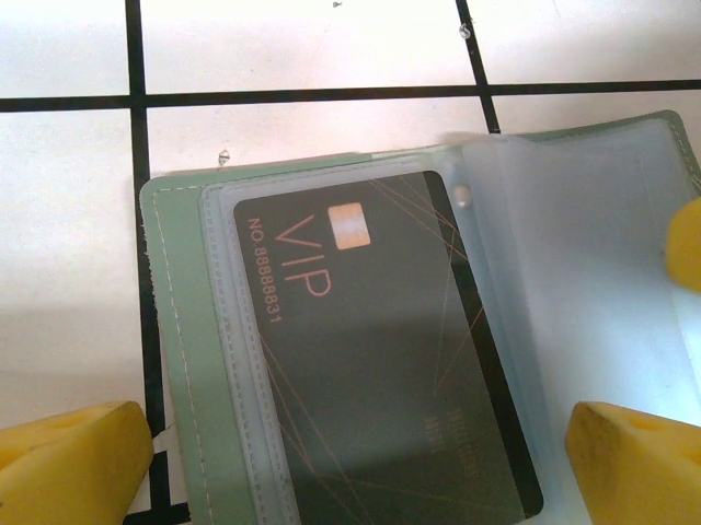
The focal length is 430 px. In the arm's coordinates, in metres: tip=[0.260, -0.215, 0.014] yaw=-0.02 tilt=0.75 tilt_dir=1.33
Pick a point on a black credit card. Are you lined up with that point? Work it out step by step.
Black credit card: pixel (400, 427)
Going straight down, the gripper lands at: (354, 422)
Gap right in the image ≈ 0.010 m
Gap up in the image ≈ -0.001 m
Image right, in the arm's axes = (cos(yaw), sin(yaw)) = (cos(-0.02), sin(-0.02)) = (1.000, -0.020)
Image up, in the arm's axes = (-sin(yaw), cos(yaw)) = (0.020, 1.000)
Move = gap right × image right + gap up × image up = 0.010 × (1.000, -0.020) + (-0.001) × (0.020, 1.000) = (0.010, -0.001) m
New position = tip + move = (0.260, -0.215) + (0.010, -0.001) = (0.270, -0.216) m
Distance to move = √(0.010² + (-0.001)²) = 0.010 m
Lined up (within 0.02 m)? 0.010 < 0.02, so yes
